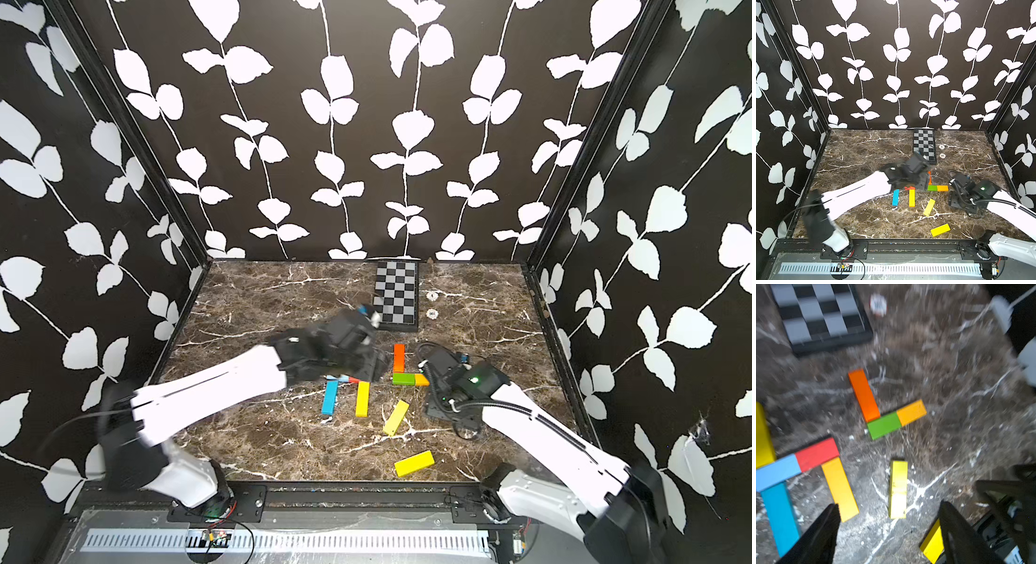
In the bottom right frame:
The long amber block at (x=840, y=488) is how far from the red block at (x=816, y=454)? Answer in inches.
Around 2.5 inches.
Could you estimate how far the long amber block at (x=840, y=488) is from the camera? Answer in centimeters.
Around 25.0 centimeters.
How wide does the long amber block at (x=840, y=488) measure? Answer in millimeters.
Around 30 millimeters.
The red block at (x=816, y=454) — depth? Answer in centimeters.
Around 24.9 centimeters.
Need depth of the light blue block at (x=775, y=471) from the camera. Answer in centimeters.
Around 23.0 centimeters.
